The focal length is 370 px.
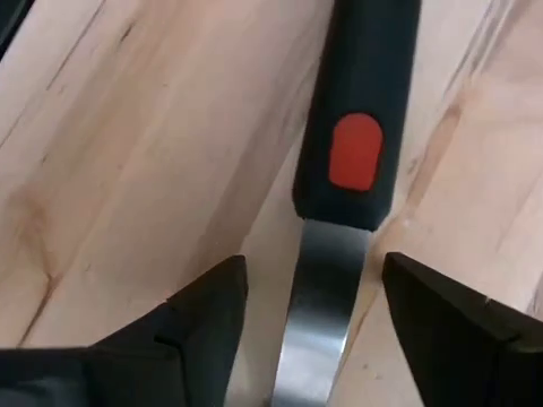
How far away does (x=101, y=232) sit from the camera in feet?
0.34

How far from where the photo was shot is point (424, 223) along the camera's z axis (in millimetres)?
107

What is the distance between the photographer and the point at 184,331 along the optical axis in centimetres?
6.3

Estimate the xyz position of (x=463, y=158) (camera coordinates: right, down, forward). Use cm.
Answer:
(5.8, -1.4, 10.9)

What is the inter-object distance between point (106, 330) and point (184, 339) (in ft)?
0.18

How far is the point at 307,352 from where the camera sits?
96mm

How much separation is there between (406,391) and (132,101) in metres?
0.12

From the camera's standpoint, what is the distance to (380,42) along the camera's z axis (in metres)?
0.08

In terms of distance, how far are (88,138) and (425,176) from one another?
9.8 cm

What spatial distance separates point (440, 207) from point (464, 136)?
0.02 meters

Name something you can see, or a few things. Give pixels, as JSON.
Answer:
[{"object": "black spatula", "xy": [352, 113]}]

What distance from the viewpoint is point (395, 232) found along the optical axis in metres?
0.11

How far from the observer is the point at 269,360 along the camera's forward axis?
10.3cm

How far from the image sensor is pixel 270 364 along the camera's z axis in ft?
0.34

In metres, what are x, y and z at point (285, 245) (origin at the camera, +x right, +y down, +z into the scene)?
(0.004, 0.012, 0.105)
